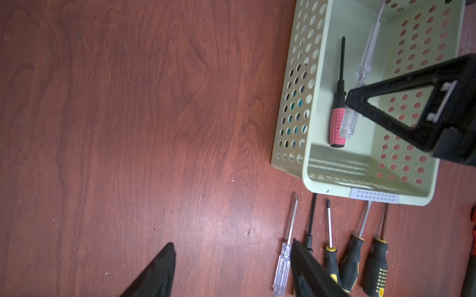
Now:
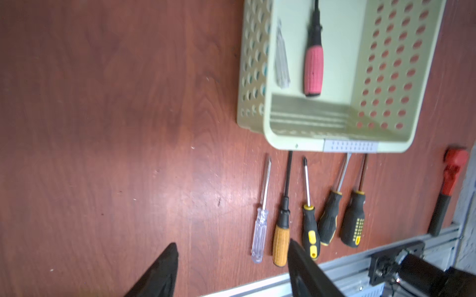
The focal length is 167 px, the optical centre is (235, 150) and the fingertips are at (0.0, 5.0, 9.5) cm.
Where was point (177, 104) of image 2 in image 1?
[226, 144]
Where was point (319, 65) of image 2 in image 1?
[343, 122]
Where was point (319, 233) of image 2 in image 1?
[341, 277]
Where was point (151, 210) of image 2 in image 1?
[192, 231]
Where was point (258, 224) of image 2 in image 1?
[282, 258]
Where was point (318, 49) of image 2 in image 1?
[343, 110]
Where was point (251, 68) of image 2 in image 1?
[289, 123]
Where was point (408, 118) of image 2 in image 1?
[427, 175]
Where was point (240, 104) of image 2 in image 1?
[276, 148]
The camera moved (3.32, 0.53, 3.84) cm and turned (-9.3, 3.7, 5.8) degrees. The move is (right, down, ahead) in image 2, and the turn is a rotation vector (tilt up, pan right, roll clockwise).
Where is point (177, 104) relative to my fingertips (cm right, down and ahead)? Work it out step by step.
In image 1: (226, 144)
Lens distortion: small
With the camera's turn undone = (226, 144) rotated by (9.3, -3.7, -5.8) degrees = (213, 118)
Disparity in x = 213 - 177 = 36 px
Pixels from centre = 213 - 235 = -22 px
Depth = (focal length * move right - pixels from centre * move ahead) / disparity = (167 * 3.32 - (-22) * 3.84) / 36 = (554.44 - (-84.48)) / 36 = 638.92 / 36 = 17.7 cm
Right of the camera ≈ -6.1 cm
Down from the camera ≈ -4.6 cm
From the fingertips = (right, down, depth) - fingertips = (-6.1, -4.6, 17.7) - (0.0, 5.0, 9.5) = (-6.1, -9.6, 8.2) cm
Between the fingers? no
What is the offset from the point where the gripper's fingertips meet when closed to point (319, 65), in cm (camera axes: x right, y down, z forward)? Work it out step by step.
In image 1: (343, 122)
Lens distortion: small, but non-square pixels can throw off triangulation
Depth by eye ≈ 21.2 cm
Right of the camera ≈ 10.7 cm
Down from the camera ≈ -10.2 cm
From the fingertips = (right, down, depth) - fingertips = (10.7, -10.2, 21.2) - (0.0, 5.0, 9.5) = (10.7, -15.2, 11.7) cm
Between the fingers? no
